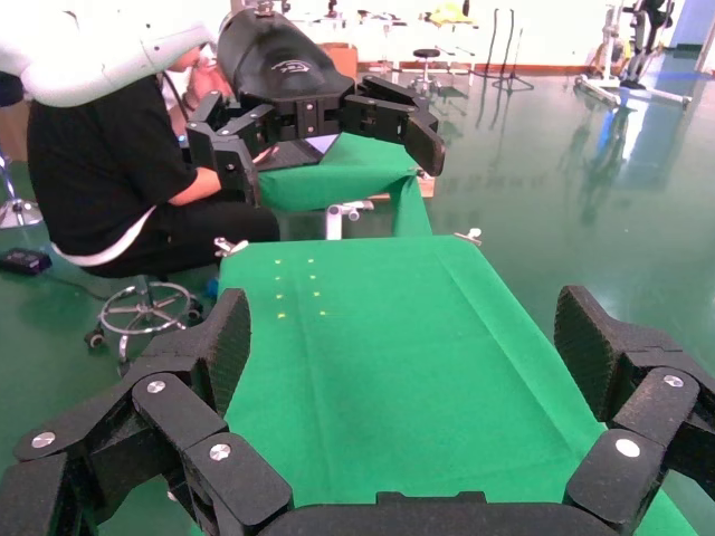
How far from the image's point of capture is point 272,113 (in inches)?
12.04

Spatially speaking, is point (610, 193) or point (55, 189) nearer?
point (55, 189)

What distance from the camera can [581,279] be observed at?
182.3cm

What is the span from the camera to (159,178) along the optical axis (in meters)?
1.112

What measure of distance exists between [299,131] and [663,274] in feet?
6.412

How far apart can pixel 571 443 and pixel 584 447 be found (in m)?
0.017

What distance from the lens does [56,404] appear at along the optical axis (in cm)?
125.3

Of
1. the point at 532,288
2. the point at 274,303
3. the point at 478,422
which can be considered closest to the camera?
the point at 478,422

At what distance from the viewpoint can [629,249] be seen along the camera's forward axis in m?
1.987

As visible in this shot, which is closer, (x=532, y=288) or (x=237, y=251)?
(x=237, y=251)

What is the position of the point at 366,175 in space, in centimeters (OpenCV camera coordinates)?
(2.8, -26.3, 139.8)

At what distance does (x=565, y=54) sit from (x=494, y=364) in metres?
4.527

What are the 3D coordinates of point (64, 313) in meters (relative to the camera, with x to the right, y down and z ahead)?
(-0.930, 0.145, 1.565)

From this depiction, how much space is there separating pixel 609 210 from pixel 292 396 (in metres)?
2.095

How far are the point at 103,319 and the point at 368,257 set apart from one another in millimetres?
907

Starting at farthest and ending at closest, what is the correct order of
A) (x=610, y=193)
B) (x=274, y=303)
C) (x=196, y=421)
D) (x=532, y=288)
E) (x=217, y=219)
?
(x=610, y=193) > (x=532, y=288) > (x=217, y=219) > (x=274, y=303) > (x=196, y=421)

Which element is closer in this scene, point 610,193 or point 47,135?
point 47,135

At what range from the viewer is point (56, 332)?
1.490 m

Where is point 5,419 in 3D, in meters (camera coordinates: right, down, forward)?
(-0.872, 0.376, 1.219)

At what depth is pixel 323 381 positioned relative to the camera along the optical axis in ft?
2.364

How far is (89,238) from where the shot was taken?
1.164 metres

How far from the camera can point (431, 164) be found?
0.933ft

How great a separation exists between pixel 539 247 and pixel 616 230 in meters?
0.413
